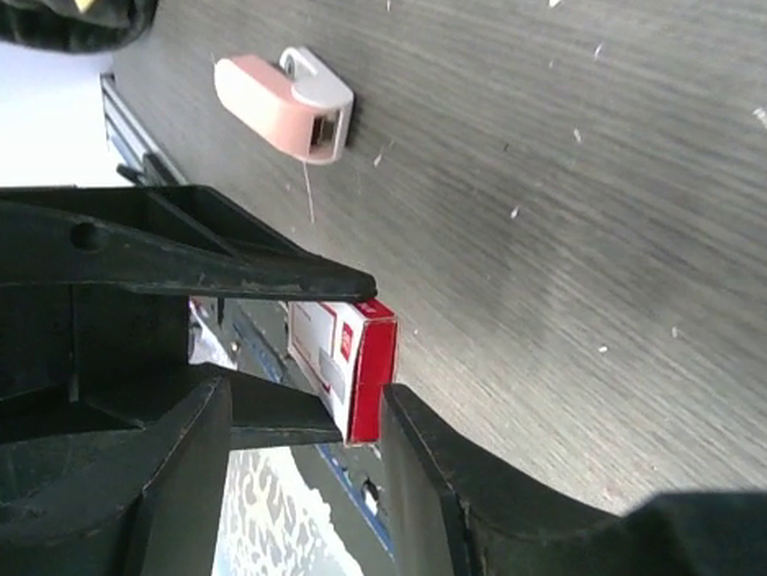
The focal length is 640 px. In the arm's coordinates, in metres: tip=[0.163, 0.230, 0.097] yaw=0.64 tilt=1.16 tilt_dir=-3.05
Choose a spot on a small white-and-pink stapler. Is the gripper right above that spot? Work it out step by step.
Small white-and-pink stapler: at (295, 103)
Spot straight below the gripper: (577, 326)
Offset right in the image ≈ -0.125 m
Offset up in the image ≈ 0.055 m
Image right, in the arm's axes = (cos(yaw), sin(yaw)) = (cos(0.64), sin(0.64)) = (0.802, 0.597)
Image up, in the arm's axes = (-sin(yaw), cos(yaw)) = (-0.597, 0.802)
Move = offset right × image right + offset up × image up = -0.125 × (0.802, 0.597) + 0.055 × (-0.597, 0.802) = (-0.133, -0.031) m
New position = tip + move = (0.163, 0.230) + (-0.133, -0.031) = (0.030, 0.199) m
Length of the move = √((-0.133)² + (-0.031)²) = 0.137 m
Lined up (within 0.02 m)? 0.137 ≥ 0.02, so no
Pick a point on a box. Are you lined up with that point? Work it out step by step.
Box: at (342, 344)
Spot straight below the gripper: (577, 326)
Offset right in the image ≈ -0.028 m
Offset up in the image ≈ -0.004 m
Image right, in the arm's axes = (cos(yaw), sin(yaw)) = (cos(0.64), sin(0.64)) = (0.802, 0.597)
Image up, in the arm's axes = (-sin(yaw), cos(yaw)) = (-0.597, 0.802)
Move = offset right × image right + offset up × image up = -0.028 × (0.802, 0.597) + (-0.004) × (-0.597, 0.802) = (-0.020, -0.020) m
New position = tip + move = (0.163, 0.230) + (-0.020, -0.020) = (0.143, 0.210) m
Length of the move = √((-0.020)² + (-0.020)²) = 0.028 m
Lined up (within 0.02 m)? 0.028 ≥ 0.02, so no
